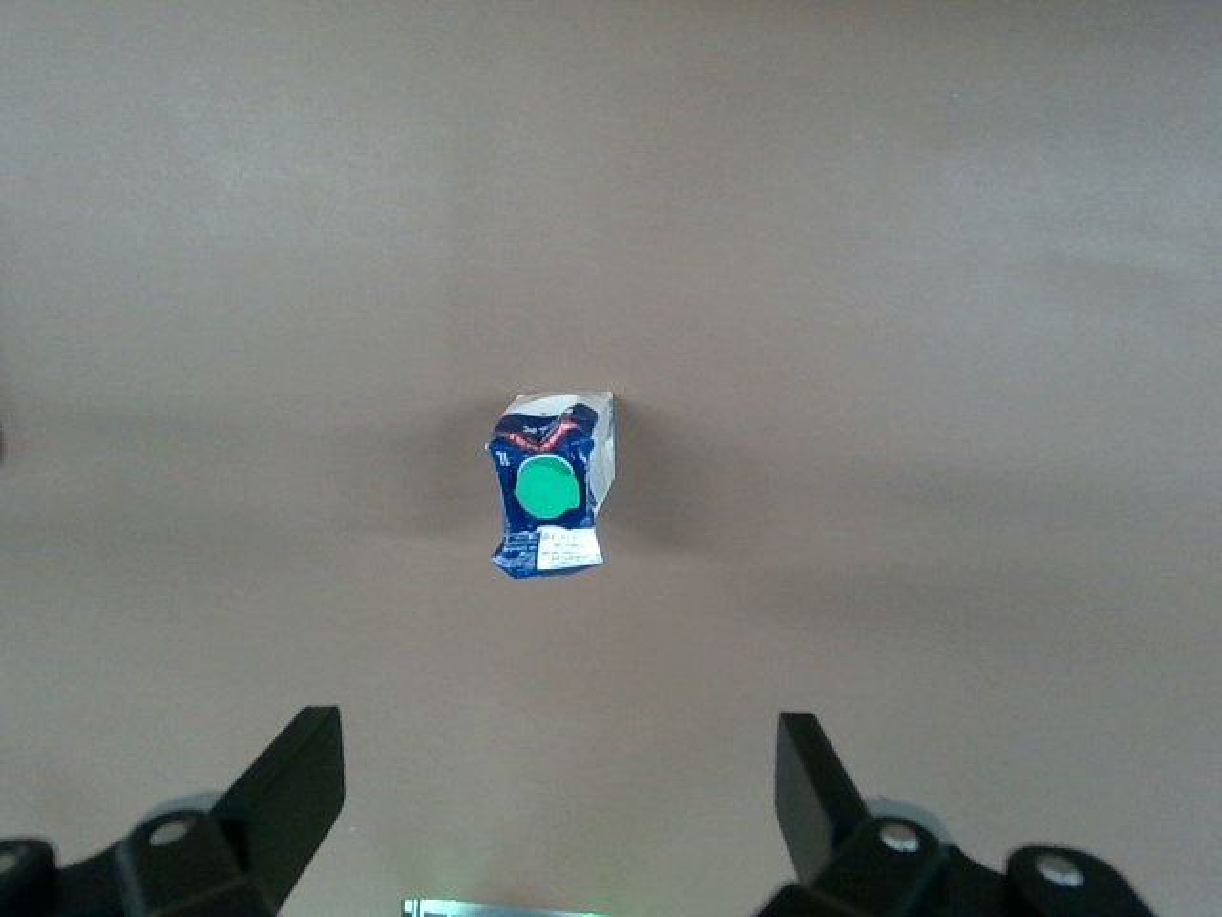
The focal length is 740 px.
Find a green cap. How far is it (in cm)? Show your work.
Position in the image: (545, 488)
Endpoints: (547, 455), (547, 518)
Size in the image = 518 - 455 = 63 px
Real size ≈ 3.4 cm
Depth = focal length × real size / size in the image = 740 × 3.4 / 63 = 39.9 cm
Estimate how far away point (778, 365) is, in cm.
56.4
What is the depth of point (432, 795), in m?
0.659
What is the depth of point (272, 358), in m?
0.570
